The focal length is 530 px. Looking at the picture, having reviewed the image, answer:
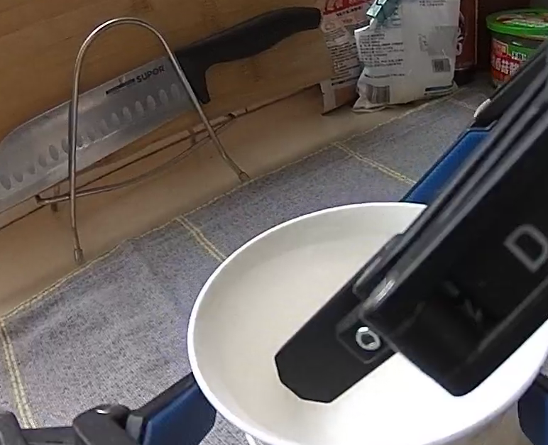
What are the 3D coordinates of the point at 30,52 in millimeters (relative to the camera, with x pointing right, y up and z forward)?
(-176, 119, 334)

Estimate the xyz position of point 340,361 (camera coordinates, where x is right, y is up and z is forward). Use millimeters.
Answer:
(14, -31, 115)

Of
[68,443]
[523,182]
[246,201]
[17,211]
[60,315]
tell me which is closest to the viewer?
[523,182]

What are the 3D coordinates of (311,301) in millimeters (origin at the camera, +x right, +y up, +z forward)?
(13, -28, 188)

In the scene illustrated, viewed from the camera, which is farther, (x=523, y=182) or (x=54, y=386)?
(x=54, y=386)

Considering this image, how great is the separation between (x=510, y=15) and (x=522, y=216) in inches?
20.93

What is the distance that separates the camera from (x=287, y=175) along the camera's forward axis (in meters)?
0.414

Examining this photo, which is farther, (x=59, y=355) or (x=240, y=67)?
(x=240, y=67)

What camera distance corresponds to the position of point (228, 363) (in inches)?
6.04

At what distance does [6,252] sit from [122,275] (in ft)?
0.434

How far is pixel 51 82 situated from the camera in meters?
0.343

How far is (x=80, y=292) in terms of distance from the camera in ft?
1.086

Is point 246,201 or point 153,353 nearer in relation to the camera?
point 153,353

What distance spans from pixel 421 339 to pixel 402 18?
18.19 inches

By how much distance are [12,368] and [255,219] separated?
0.193 meters

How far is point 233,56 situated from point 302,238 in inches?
9.48

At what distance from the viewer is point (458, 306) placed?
61 mm

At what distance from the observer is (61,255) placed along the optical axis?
1.229 ft

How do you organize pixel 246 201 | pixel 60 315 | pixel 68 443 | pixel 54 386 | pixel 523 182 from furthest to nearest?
pixel 246 201 > pixel 60 315 > pixel 54 386 > pixel 68 443 > pixel 523 182

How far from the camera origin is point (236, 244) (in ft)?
1.148

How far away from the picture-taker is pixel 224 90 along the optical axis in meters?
0.401

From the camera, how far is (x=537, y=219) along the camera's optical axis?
0.187 feet

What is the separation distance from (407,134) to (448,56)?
0.107 m
